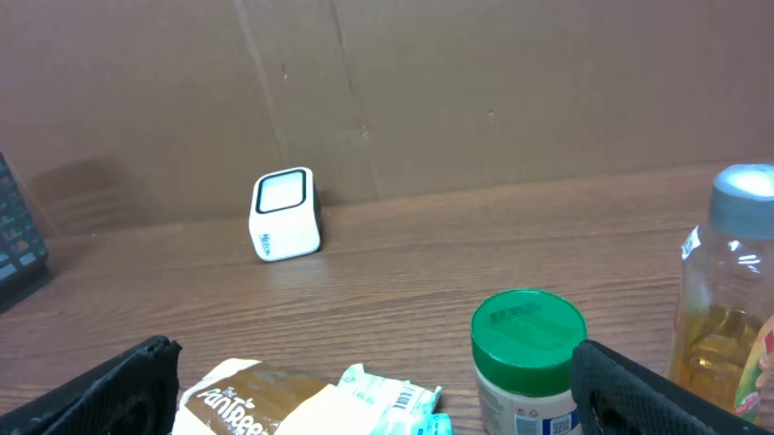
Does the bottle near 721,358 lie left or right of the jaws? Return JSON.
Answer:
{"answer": "right"}
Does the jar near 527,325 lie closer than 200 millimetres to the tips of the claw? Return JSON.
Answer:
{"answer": true}
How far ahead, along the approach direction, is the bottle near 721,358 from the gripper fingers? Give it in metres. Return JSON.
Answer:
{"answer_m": 0.081}
